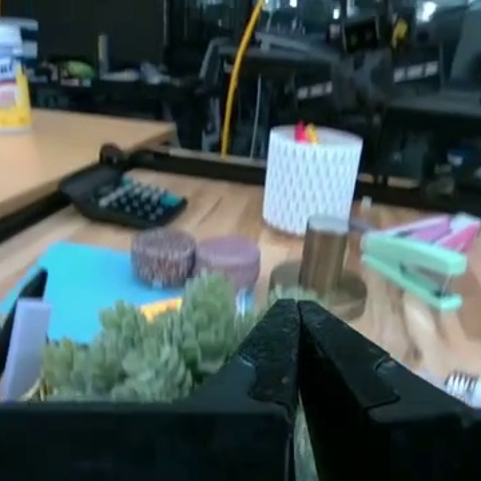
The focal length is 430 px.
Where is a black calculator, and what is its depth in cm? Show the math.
Location: (114, 199)
Edge pixels: (68, 178), (169, 222)
Size in the image = √((169 − 68)² + (222 − 178)²) = 110 px
True size ≈ 15.1 cm
Distance from the camera = focal length × true size / size in the image = 430 × 15.1 / 110 = 59.0 cm
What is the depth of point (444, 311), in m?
0.427
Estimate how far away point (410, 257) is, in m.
0.451
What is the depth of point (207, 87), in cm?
230.7
